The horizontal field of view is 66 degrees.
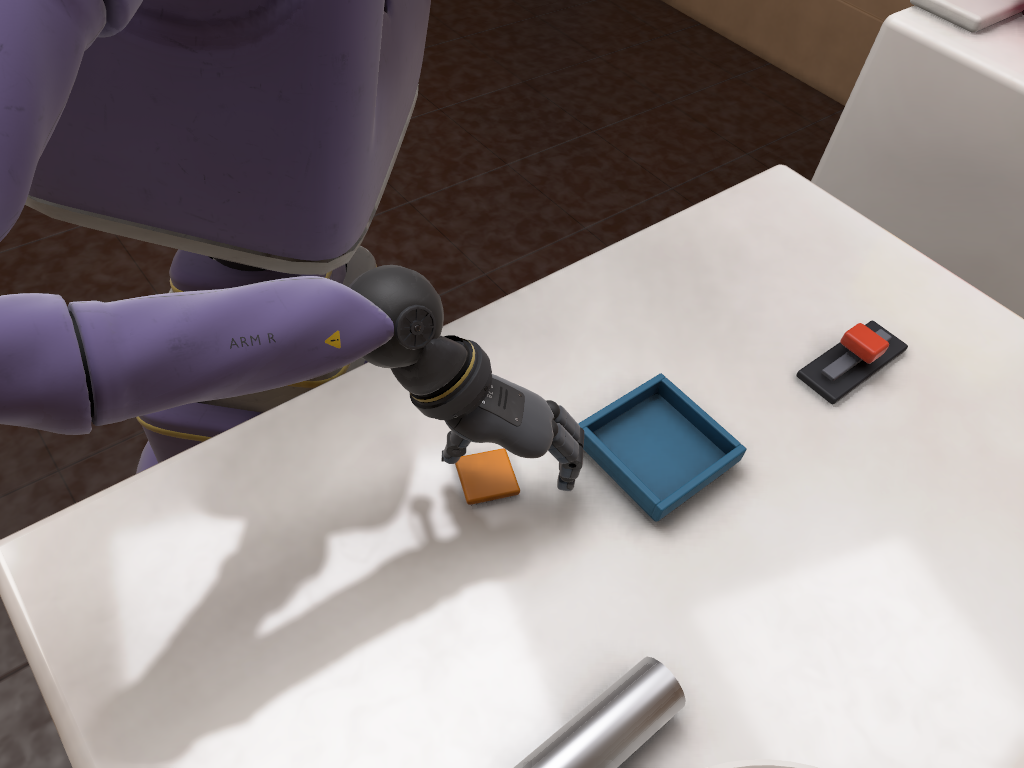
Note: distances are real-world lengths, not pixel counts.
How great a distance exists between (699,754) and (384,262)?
1611 mm

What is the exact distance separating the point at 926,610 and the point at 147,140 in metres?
0.780

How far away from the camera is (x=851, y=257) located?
98.0 centimetres

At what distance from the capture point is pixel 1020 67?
3.760 ft

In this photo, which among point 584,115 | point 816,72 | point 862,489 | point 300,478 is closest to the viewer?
point 300,478

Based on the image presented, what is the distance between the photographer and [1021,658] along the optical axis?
0.652 meters

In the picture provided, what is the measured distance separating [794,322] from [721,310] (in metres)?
0.084

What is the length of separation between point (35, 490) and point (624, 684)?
53.52 inches

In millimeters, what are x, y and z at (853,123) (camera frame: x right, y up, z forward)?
(587, 448, 1348)

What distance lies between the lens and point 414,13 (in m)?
0.848

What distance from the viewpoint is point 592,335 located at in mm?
849

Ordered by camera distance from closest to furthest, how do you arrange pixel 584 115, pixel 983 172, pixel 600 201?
pixel 983 172, pixel 600 201, pixel 584 115

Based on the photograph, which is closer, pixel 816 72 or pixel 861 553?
pixel 861 553

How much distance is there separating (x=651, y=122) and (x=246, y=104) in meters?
2.137

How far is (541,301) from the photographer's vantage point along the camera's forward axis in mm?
876

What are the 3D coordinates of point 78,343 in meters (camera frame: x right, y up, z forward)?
(-0.228, 0.021, 0.413)

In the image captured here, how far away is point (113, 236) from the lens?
1.975m

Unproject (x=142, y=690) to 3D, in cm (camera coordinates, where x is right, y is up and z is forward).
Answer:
(-26.9, -22.3, 57.2)

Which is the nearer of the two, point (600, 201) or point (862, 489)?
point (862, 489)

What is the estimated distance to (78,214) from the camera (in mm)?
745

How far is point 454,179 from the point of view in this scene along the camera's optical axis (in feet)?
7.425

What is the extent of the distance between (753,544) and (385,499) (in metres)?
0.330

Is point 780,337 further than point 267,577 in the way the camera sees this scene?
Yes
